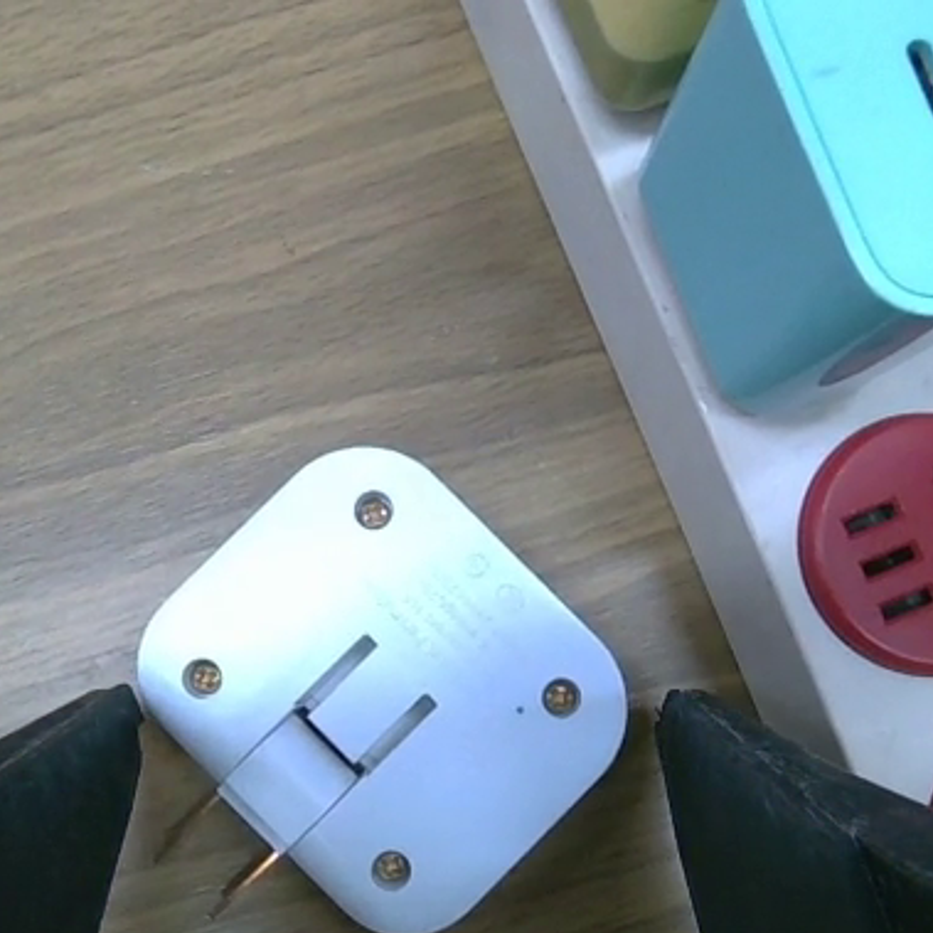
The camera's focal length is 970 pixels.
### In a vertically flipped version of this photo, is the white power strip located at column 734, row 468 on the left or right?
Right

### Turning the picture 90 degrees anticlockwise into portrait, which half would hold the white power strip located at column 734, row 468, the bottom or top?
Top

### If a level laser beam moves downward across the image from its top, which of the white power strip located at column 734, row 468 or the white plug adapter located at column 377, row 683 does it cross first?
The white power strip

